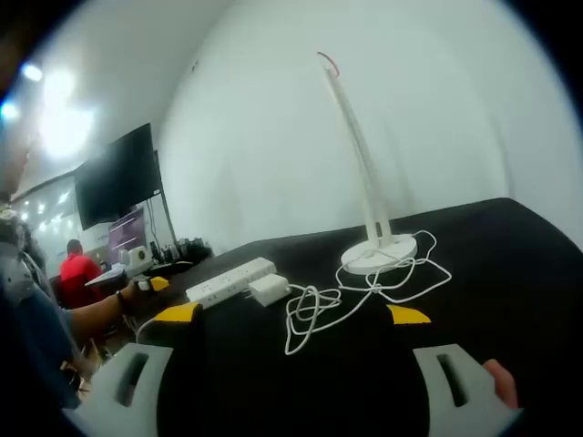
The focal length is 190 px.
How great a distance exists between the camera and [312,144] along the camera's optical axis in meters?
0.681

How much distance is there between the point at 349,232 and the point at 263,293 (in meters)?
0.388

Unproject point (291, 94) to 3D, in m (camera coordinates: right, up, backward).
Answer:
(-0.008, 0.517, -0.670)

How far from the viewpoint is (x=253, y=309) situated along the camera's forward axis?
277 mm

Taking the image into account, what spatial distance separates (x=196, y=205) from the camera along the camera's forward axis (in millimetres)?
1504

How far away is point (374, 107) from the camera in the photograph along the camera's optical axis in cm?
49.6

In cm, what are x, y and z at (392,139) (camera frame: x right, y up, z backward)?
(30.2, 24.6, -49.7)

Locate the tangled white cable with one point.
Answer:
(314,309)

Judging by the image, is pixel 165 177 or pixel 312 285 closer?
pixel 312 285

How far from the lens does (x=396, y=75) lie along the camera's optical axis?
40.5cm

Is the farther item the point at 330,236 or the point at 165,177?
the point at 165,177

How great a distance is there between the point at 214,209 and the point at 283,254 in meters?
0.914

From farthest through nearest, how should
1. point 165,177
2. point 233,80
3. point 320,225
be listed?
1. point 165,177
2. point 233,80
3. point 320,225

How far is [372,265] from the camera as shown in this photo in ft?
0.899

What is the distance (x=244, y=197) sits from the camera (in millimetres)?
1023

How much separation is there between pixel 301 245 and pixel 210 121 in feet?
3.402

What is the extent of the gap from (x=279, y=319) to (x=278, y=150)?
70.6 cm

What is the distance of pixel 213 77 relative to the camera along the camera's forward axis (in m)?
0.967
